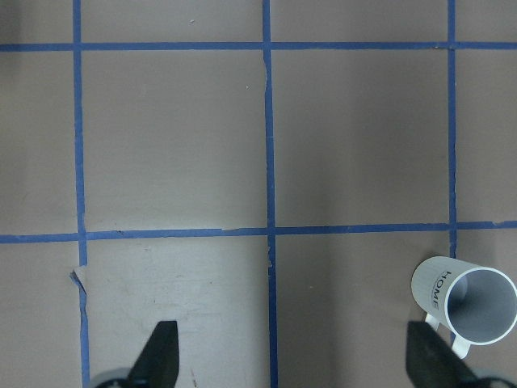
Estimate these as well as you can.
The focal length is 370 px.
From the wrist camera, does the cup show up left or right of the gripper? Answer: Right.
